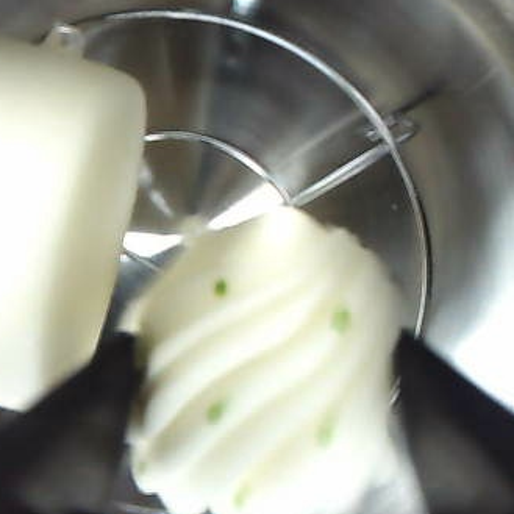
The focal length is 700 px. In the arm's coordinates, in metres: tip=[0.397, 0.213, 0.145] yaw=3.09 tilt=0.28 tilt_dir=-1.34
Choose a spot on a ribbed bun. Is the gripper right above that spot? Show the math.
Ribbed bun: at (267, 397)
Going straight down, the gripper lands at: (269, 354)
Error right in the image ≈ 0.000 m
Error up in the image ≈ -0.002 m
Image right, in the arm's axes = (cos(yaw), sin(yaw)) = (cos(3.09), sin(3.09)) = (-0.999, 0.052)
Image up, in the arm's axes = (-sin(yaw), cos(yaw)) = (-0.052, -0.999)
Move = error right × image right + error up × image up = 0.000 × (-0.999, 0.052) + (-0.002) × (-0.052, -0.999) = (0.000, 0.002) m
New position = tip + move = (0.397, 0.213) + (0.000, 0.002) = (0.397, 0.215) m
Length of the move = √(0.000² + 0.002²) = 0.002 m
Lined up (within 0.02 m)? 0.002 < 0.02, so yes
